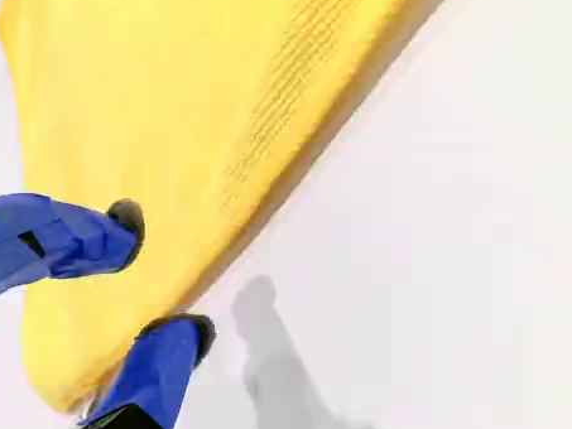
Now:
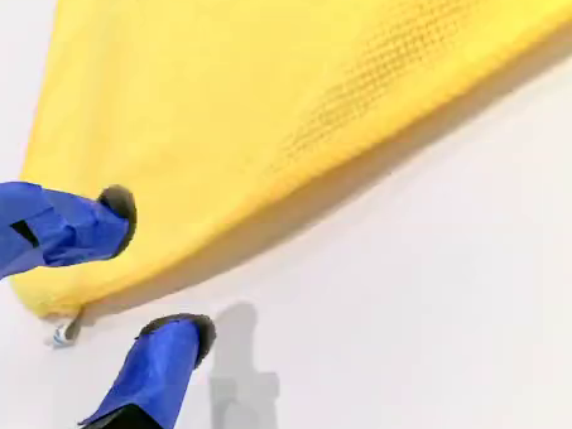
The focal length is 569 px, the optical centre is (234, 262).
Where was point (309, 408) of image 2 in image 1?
[309, 362]
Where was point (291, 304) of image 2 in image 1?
[265, 278]
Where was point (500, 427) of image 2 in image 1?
[474, 292]
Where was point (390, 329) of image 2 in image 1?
[353, 255]
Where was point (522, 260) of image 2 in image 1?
[438, 137]
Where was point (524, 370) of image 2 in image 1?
[475, 230]
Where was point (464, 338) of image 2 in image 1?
[415, 230]
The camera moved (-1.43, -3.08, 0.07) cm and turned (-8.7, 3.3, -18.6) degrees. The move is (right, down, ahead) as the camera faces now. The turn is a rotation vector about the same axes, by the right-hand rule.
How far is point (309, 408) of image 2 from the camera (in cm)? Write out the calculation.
Match in image 1: (309, 362)
Lens distortion: small
Without the rotation = (309, 362) rotated by (8.7, -3.3, 18.6) degrees = (254, 289)
Shift in y = 289 - 408 = -119 px
Pixels from centre = 289 - 262 = 27 px
Depth = (focal length · move down - pixels from centre · move ahead) / shift = (569 · (-3.08) - 27 · 0.07) / (-119) = (-1752.52 - 1.89) / (-119) = -1754.41 / (-119) = 14.7 cm
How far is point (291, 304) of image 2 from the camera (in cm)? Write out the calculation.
Match in image 1: (265, 278)
Lens distortion: small
Without the rotation = (265, 278) rotated by (8.7, -3.3, 18.6) degrees = (240, 197)
Shift in y = 197 - 304 = -107 px
Pixels from centre = 197 - 262 = -65 px
Depth = (focal length · move down - pixels from centre · move ahead) / shift = (569 · (-3.08) - (-65) · 0.07) / (-107) = (-1752.52 - (-4.55)) / (-107) = -1747.97 / (-107) = 16.3 cm
